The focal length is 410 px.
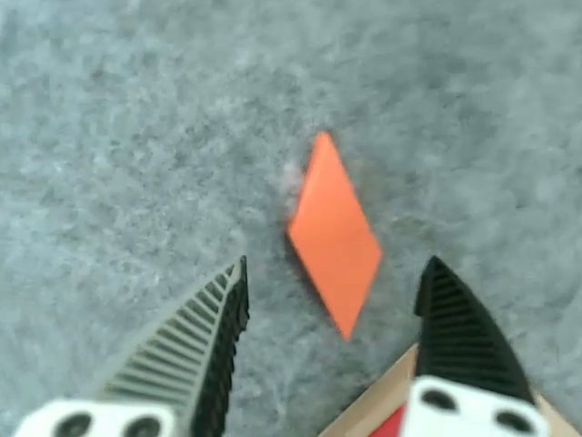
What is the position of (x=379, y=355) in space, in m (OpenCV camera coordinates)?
(0.034, 0.050, 0.156)

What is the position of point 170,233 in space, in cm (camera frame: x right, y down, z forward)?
(-3.9, 0.3, 13.3)

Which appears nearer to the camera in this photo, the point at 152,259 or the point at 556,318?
the point at 152,259

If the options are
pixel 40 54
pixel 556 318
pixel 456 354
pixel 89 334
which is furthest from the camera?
pixel 556 318

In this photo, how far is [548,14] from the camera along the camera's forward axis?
0.136 metres

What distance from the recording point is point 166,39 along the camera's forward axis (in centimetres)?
12.1

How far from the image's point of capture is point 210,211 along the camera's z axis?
0.438 ft

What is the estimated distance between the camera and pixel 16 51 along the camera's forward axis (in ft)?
0.377

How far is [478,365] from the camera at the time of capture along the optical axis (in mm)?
83

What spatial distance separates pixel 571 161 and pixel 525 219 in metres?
0.026

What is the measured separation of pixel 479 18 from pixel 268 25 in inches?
2.71

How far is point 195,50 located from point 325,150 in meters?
0.049

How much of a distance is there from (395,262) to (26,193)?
12.1 cm

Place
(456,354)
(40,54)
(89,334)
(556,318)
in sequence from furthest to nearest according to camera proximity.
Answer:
(556,318) > (89,334) > (40,54) > (456,354)

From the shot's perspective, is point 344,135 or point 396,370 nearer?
point 344,135

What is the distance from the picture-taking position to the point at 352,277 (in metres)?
0.138

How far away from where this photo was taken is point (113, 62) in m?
0.120

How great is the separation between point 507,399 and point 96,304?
120mm

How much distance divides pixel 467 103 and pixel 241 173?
79mm

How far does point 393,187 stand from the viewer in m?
0.141

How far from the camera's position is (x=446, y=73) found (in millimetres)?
135

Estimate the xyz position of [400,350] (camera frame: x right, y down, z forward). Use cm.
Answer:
(4.2, 4.9, 15.7)
